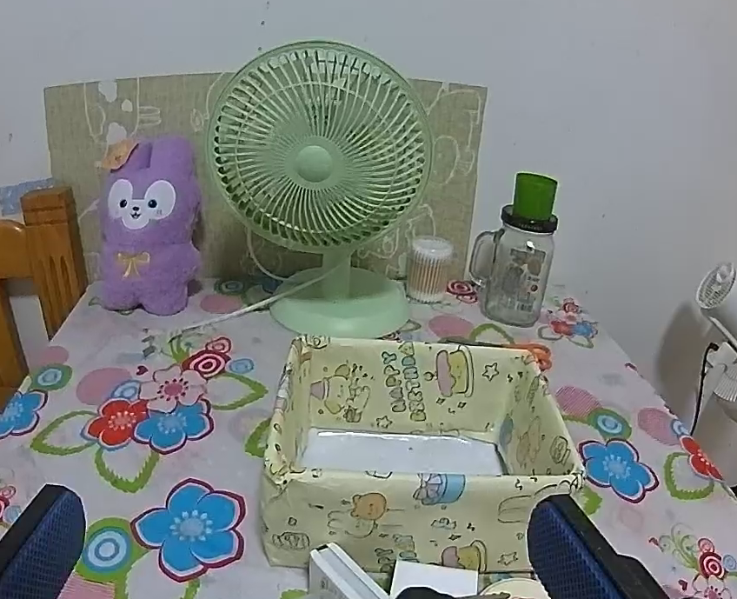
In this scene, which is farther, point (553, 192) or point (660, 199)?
point (660, 199)

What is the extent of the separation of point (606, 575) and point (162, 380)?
0.496 meters

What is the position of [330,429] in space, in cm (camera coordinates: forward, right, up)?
(44.3, -3.1, -11.0)

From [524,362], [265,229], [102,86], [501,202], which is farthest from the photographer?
[501,202]

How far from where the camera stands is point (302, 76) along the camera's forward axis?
0.449 m

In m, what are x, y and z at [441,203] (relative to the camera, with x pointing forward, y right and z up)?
(0.743, 0.104, 0.135)

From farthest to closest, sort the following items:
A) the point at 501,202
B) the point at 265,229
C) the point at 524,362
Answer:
the point at 501,202 > the point at 265,229 > the point at 524,362

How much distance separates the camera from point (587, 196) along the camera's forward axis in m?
0.771

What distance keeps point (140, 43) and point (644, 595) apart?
716 millimetres

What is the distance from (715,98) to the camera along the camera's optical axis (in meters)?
0.723

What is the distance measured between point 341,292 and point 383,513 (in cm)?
38.3

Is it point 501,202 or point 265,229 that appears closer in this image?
point 265,229

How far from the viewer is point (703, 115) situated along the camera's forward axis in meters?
0.734

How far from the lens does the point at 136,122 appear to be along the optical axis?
0.626 metres

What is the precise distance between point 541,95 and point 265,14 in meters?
0.388

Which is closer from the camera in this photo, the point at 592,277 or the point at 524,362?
the point at 524,362

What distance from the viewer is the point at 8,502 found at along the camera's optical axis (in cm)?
33.2

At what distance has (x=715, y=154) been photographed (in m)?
0.768

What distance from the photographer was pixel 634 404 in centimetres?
53.1

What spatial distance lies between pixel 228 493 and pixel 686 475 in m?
0.421

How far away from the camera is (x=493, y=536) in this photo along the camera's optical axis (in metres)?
0.307

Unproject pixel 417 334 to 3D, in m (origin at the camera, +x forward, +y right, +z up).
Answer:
(0.631, 0.058, -0.041)

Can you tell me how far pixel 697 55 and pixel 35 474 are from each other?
1040 mm
